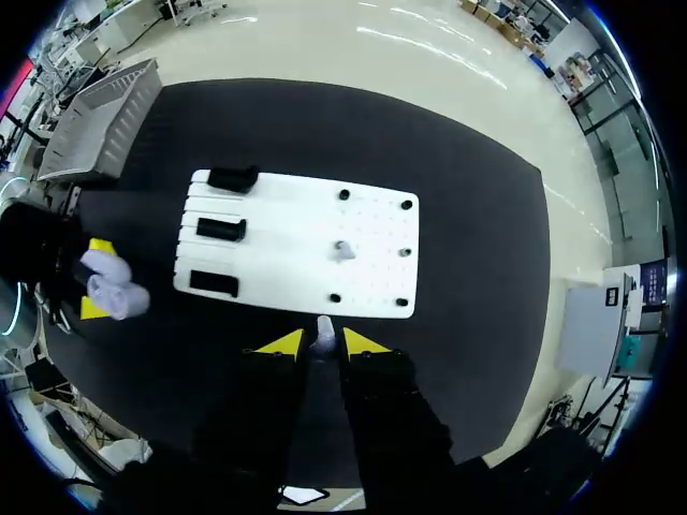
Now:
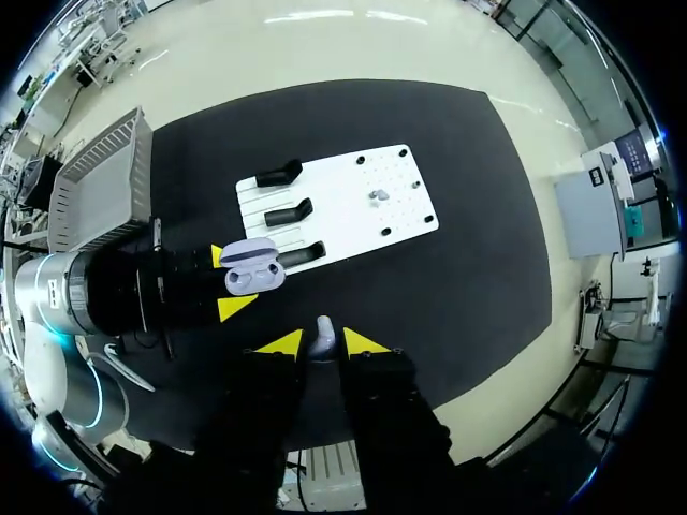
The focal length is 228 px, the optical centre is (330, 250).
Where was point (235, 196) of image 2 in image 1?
[188, 185]
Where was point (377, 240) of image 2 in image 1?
[318, 304]
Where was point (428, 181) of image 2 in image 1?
[424, 253]
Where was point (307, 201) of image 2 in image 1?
[245, 222]
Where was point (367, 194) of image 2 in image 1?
[332, 242]
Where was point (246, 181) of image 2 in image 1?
[204, 173]
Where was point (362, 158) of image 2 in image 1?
[346, 192]
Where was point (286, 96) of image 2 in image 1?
[301, 90]
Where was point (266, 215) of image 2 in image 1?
[201, 221]
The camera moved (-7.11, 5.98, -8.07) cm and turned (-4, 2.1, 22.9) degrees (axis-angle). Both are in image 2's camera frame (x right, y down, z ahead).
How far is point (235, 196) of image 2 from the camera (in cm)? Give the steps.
Same point in image 1: (188, 185)
Lens distortion: too large to triangulate
Depth ≈ 32.4 cm
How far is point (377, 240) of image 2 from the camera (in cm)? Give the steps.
Same point in image 1: (318, 304)
Lens distortion: small
Corrected for the turn = (318, 304) rotated by (4, -2.1, -22.9) degrees = (329, 290)
Shift in y = 290 - 240 = 50 px
Pixels from centre = 290 - 250 = 40 px
Depth = (focal length × move down - pixels from centre × move ahead) / shift = (228 × 5.98 - 40 × (-8.07)) / 50 = (1363.44 - (-322.8)) / 50 = 1686.24 / 50 = 33.7 cm
